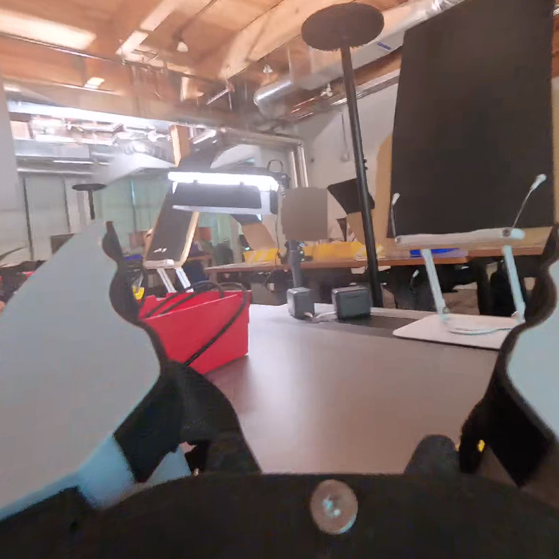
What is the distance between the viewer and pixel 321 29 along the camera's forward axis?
179.3cm

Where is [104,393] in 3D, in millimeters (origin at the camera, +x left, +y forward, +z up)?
(28, 75, -18)

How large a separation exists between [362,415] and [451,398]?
0.316 feet

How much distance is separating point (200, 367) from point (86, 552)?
1.912 ft

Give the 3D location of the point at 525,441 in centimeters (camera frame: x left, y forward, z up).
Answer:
(-4.1, 6.4, -2.6)

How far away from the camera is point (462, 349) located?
556 millimetres

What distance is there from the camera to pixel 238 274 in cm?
347.1

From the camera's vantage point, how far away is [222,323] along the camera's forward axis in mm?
631

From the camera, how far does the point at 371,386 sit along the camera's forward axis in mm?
484

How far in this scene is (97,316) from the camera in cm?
9.0

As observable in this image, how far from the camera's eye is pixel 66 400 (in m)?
0.075

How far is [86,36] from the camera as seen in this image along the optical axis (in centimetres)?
460.8

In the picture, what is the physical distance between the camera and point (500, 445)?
0.071 m

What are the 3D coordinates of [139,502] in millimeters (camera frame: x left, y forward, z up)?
(16, 57, -27)
